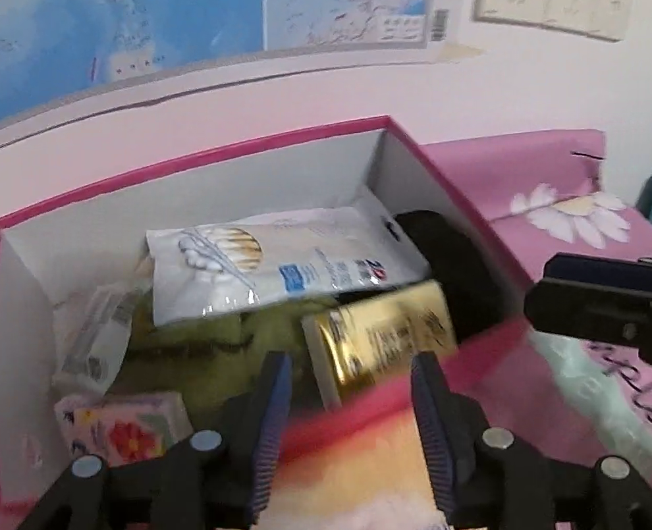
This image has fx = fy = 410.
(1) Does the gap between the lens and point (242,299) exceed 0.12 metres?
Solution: yes
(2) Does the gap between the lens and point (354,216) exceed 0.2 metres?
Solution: yes
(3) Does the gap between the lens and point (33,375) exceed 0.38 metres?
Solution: no
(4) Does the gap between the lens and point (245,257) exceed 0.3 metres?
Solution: no
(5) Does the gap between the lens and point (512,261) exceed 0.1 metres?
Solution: yes
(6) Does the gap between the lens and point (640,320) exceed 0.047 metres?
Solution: yes
